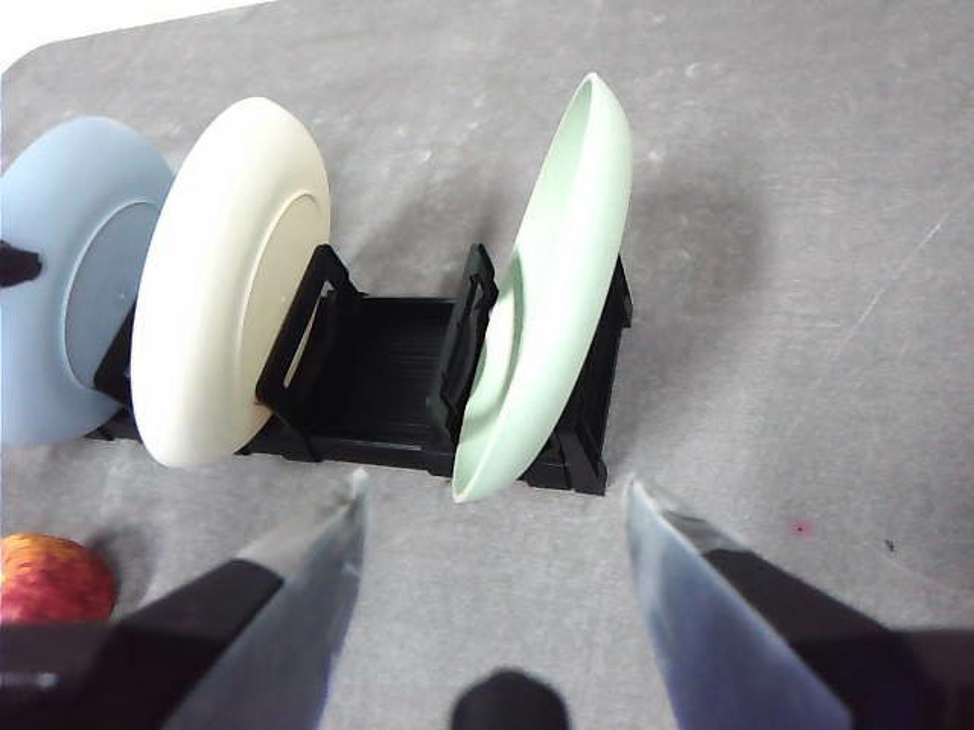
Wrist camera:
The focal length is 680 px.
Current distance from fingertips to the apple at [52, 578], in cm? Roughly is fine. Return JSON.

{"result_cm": 34}

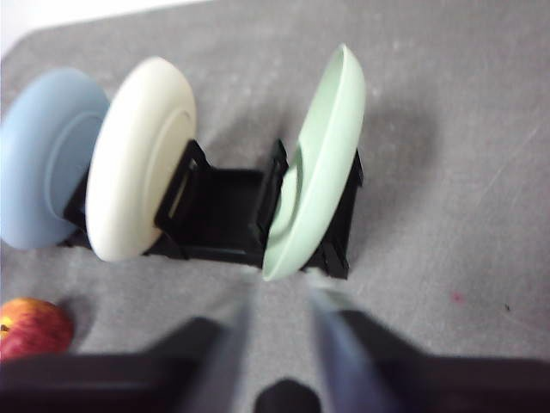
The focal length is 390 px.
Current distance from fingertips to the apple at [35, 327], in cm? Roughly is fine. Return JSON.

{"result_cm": 34}

